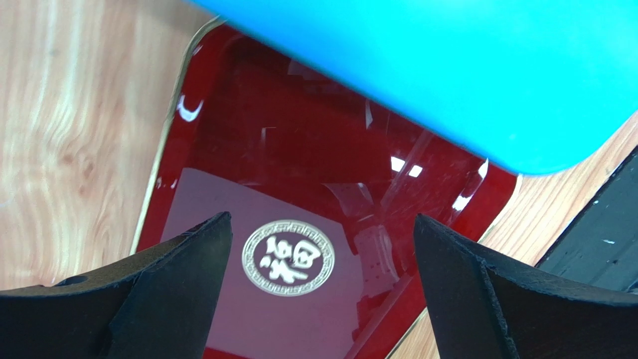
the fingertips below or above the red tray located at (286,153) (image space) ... Below
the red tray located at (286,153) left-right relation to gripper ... Left
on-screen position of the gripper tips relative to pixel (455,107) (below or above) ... Below
